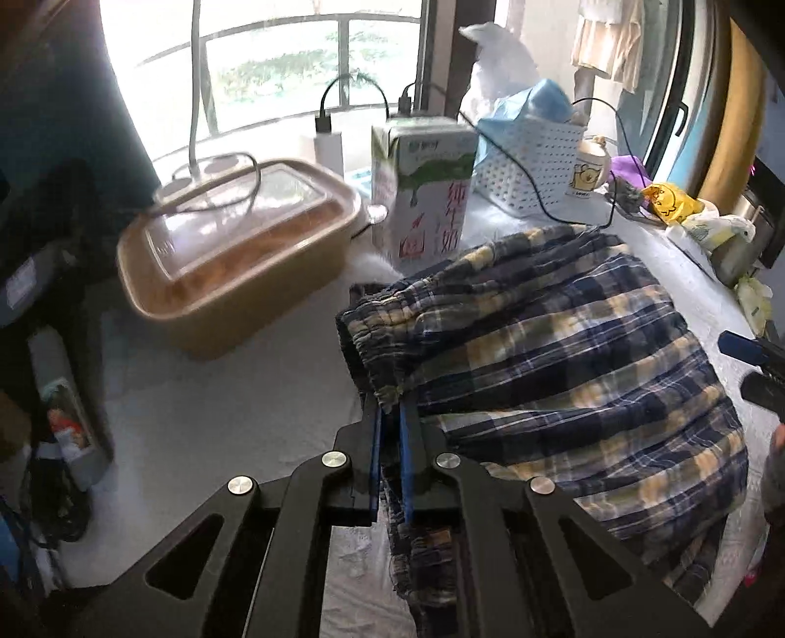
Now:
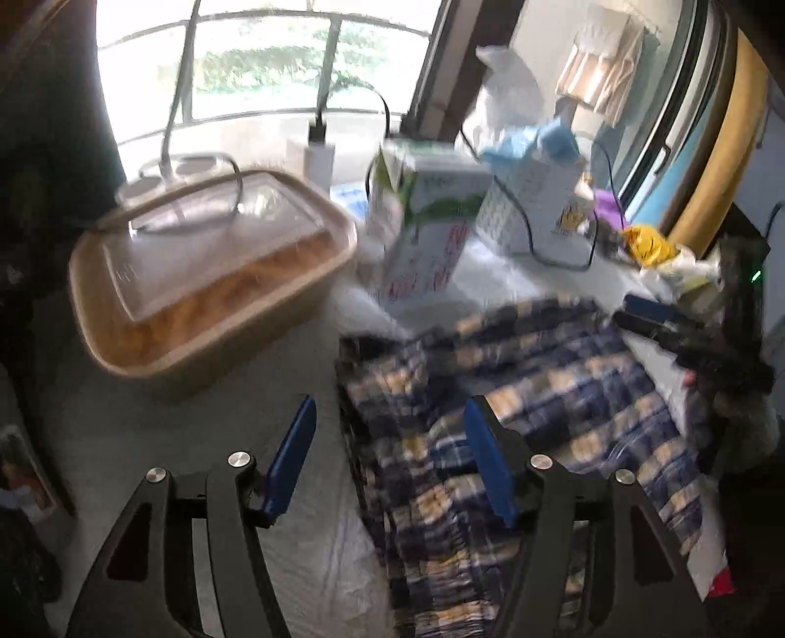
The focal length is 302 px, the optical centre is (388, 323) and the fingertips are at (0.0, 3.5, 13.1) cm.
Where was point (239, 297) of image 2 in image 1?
[257, 256]
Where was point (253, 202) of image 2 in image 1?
[270, 186]
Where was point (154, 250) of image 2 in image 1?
[187, 230]
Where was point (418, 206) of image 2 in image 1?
[409, 168]
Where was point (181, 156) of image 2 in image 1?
[206, 158]
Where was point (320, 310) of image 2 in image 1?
[340, 274]
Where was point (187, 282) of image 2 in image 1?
[215, 249]
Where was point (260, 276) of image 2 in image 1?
[276, 240]
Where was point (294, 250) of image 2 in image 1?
[305, 218]
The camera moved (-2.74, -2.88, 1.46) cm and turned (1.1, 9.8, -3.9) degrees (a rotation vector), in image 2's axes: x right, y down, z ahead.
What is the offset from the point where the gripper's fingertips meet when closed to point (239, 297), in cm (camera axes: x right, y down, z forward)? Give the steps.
In image 1: (257, 256)
Lens distortion: too large to triangulate
Depth: about 12.7 cm
Right of the camera: about -6.8 cm
Down from the camera: about -1.2 cm
Offset = (right, down, depth) - fingertips = (-6.8, -1.2, 12.7) - (0.0, 3.5, 13.1) = (-6.8, -4.7, -0.4) cm
Is that point where the fingertips would close? no
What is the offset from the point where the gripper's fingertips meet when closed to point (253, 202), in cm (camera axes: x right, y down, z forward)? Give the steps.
In image 1: (270, 186)
Lens distortion: large, but it mostly cancels out here
With the camera's turn undone = (270, 186) rotated by (-1.1, -9.8, 3.9) degrees = (218, 172)
Parallax in x = 218 - 253 = -35 px
Pixels from centre = 218 - 388 = -170 px
Depth = (focal length * move right - pixels from centre * move ahead) / parallax = (302 * (-2.74) - (-170) * 1.46) / (-35) = (-827.48 - (-248.2)) / (-35) = -579.28 / (-35) = 16.6 cm
Right of the camera: about -8.5 cm
Down from the camera: about -7.6 cm
Offset = (right, down, depth) - fingertips = (-8.5, -7.6, 16.6) - (0.0, 3.5, 13.1) = (-8.5, -11.1, 3.5) cm
Is that point where the fingertips would close? no
